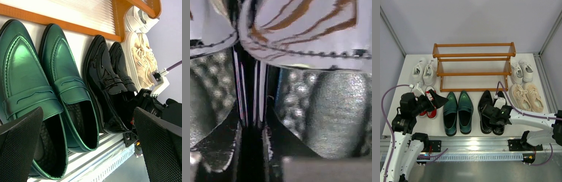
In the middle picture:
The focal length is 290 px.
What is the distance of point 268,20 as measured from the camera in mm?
80

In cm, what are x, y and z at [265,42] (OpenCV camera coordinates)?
(-0.4, -1.4, 7.9)

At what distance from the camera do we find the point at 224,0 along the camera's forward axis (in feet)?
0.28

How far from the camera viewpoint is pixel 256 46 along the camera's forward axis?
8.0 centimetres

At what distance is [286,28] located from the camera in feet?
0.26

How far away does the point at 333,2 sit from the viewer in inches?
3.00

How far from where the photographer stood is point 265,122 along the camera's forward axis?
0.11 metres

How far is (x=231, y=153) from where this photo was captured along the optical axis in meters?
0.08

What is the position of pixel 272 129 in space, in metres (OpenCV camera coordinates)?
(-0.003, 0.014, 0.104)

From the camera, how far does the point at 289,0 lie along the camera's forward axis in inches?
3.10

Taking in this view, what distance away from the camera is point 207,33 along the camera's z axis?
7.9 cm
